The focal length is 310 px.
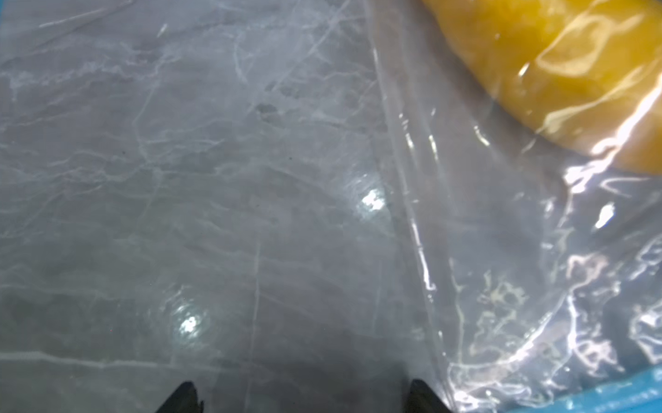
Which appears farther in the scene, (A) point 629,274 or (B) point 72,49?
(B) point 72,49

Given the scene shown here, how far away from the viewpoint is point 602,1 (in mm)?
87

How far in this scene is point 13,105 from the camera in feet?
0.394

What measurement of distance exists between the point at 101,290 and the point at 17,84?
0.091 meters

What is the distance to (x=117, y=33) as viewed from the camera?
12.3 centimetres

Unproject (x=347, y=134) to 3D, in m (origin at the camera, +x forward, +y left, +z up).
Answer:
(0.113, -0.005, 0.024)

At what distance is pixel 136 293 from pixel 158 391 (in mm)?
33

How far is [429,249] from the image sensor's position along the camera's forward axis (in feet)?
0.345

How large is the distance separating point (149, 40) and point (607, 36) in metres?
0.149

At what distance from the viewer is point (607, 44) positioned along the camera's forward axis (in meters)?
0.087

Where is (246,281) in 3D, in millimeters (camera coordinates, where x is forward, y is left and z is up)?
(105, 30, -25)

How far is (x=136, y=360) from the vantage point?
0.334 feet

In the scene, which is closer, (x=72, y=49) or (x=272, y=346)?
(x=272, y=346)

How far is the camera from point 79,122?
11.8 cm

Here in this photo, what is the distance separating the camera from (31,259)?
0.109m

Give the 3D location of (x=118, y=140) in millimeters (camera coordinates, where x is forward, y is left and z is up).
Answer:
(116, 83, 24)

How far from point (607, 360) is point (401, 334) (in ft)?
0.196

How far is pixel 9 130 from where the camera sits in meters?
0.118

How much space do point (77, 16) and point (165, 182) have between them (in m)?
0.081
